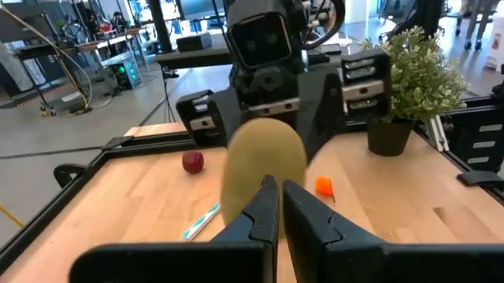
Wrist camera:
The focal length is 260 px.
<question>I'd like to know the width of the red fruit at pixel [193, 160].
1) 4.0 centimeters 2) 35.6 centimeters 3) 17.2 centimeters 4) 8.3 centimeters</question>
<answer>1</answer>
